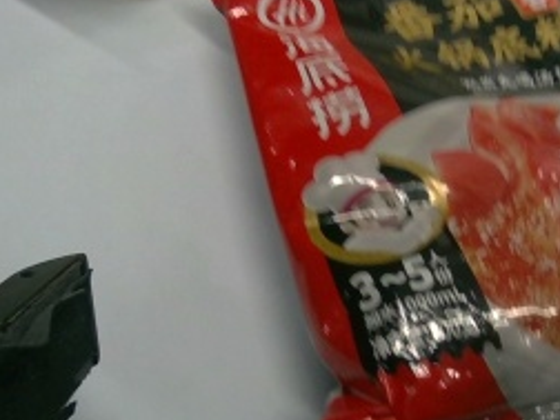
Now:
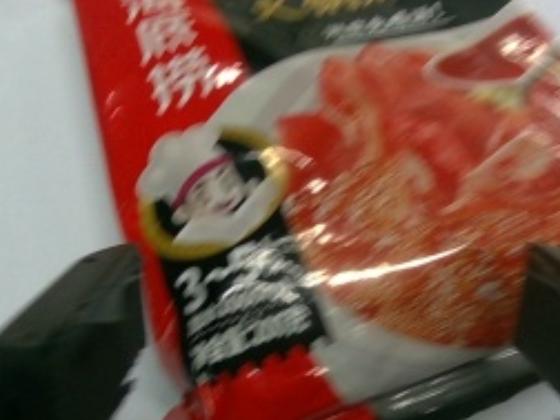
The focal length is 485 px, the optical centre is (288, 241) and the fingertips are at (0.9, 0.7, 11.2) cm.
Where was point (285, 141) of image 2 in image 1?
[442, 171]
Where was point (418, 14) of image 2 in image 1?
[541, 75]
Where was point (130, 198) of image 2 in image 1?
[296, 208]
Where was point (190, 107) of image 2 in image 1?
[347, 136]
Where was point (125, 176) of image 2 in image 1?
[290, 189]
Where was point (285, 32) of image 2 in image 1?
[427, 80]
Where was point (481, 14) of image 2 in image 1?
out of view
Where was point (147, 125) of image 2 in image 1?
[309, 147]
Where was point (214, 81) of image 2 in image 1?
[367, 116]
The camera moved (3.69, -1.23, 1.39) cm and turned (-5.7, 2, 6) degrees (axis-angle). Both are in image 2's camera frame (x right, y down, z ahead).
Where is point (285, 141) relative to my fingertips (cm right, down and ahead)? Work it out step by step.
Match in image 1: (442, 171)
Lens distortion: small
Without the rotation = (442, 171) rotated by (5.7, -2, -6) degrees = (416, 107)
Disparity in x = 416 - 285 = 131 px
Pixels from centre = 416 - 288 = 128 px
Depth = (focal length × move right - pixels from centre × move ahead) / disparity = (485 × 3.69 - 128 × 1.39) / 131 = (1789.65 - 177.92) / 131 = 1611.73 / 131 = 12.3 cm
Right of the camera = (x - centre x) × depth / focal length = (285 - 288) × 12.3 / 485 = -0.1 cm
Down from the camera = (y - centre y) × depth / focal length = (141 - 241) × 12.3 / 485 = -2.5 cm
From the fingertips = (right, down, depth) - fingertips = (-0.1, -2.5, 12.3) - (0.9, 0.7, 11.2) = (-1.0, -3.2, 1.1) cm
Between the fingers? no
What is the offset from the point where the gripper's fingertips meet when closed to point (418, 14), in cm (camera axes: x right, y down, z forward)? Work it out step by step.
Match in image 1: (541, 75)
Lens distortion: small
Without the rotation = (541, 75) rotated by (5.7, -2, -6) degrees = (508, -3)
Disparity in x = 508 - 418 = 90 px
Pixels from centre = 508 - 288 = 220 px
Depth = (focal length × move right - pixels from centre × move ahead) / disparity = (485 × 3.69 - 220 × 1.39) / 90 = (1789.65 - 305.8) / 90 = 1483.85 / 90 = 16.5 cm
Right of the camera ≈ 4.5 cm
Down from the camera ≈ -7.8 cm
From the fingertips = (right, down, depth) - fingertips = (4.5, -7.8, 16.5) - (0.9, 0.7, 11.2) = (3.6, -8.5, 5.3) cm
Between the fingers? no
